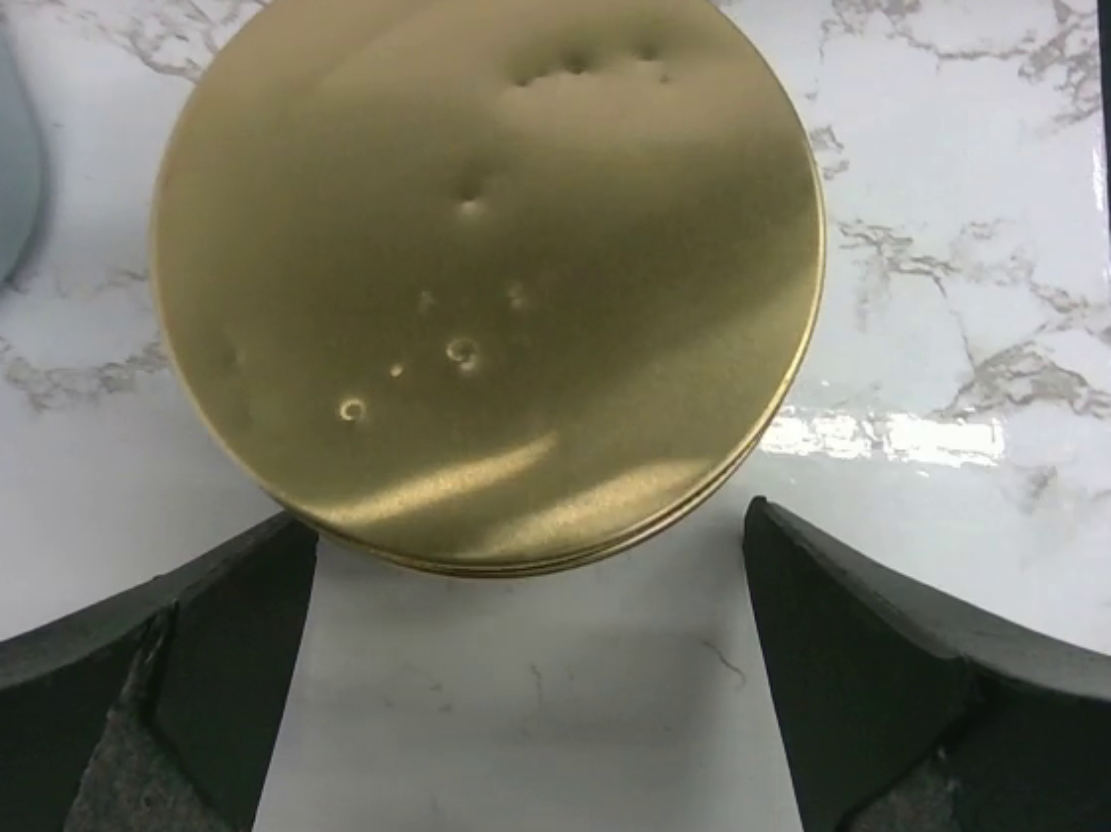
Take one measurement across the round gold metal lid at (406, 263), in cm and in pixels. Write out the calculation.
Real size: about 7.8 cm
Edge pixels: (155, 263), (820, 263)
Size in the image = 820 - 155 = 665 px
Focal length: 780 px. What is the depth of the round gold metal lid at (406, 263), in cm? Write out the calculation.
Depth = focal length * real size / size in the image = 780 * 7.8 / 665 = 9.1 cm
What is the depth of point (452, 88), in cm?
9.4
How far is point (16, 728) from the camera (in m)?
0.065
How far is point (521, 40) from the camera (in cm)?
9.5
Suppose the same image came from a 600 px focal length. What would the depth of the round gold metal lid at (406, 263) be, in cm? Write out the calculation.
Depth = focal length * real size / size in the image = 600 * 7.8 / 665 = 7.0 cm
